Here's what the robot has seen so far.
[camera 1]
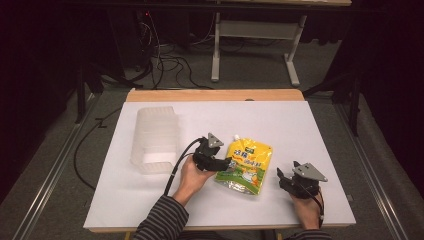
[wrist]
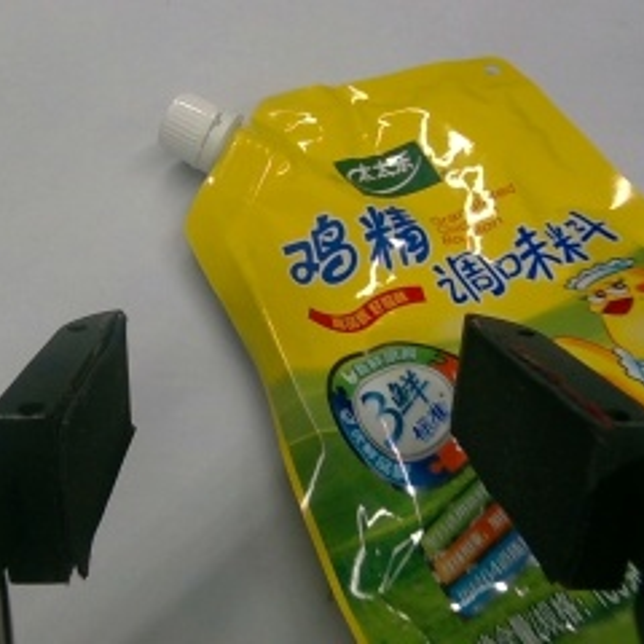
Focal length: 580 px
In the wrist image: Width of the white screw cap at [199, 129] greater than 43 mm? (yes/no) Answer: no
